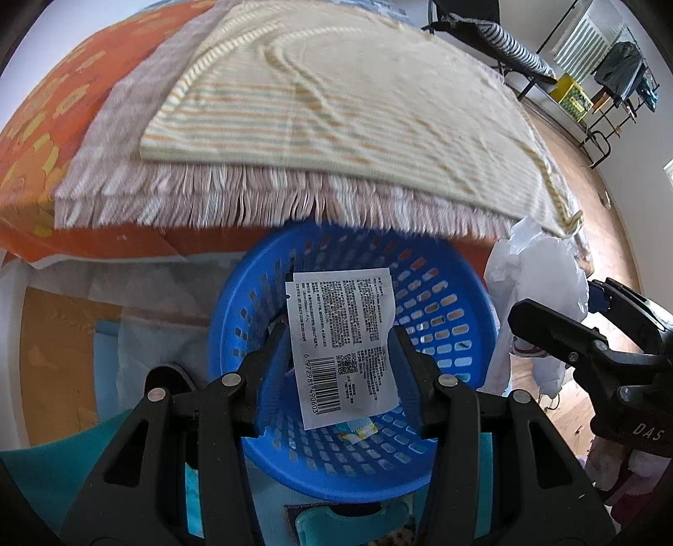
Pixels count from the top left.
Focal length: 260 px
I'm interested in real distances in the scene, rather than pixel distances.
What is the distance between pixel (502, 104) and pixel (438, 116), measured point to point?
roughly 10.0in

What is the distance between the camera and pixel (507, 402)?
I'd say 2.5in.

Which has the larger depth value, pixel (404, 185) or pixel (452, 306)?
I'd go with pixel (452, 306).

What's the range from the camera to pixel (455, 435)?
Depth: 2.0in.

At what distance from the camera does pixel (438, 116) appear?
8.6in or so.

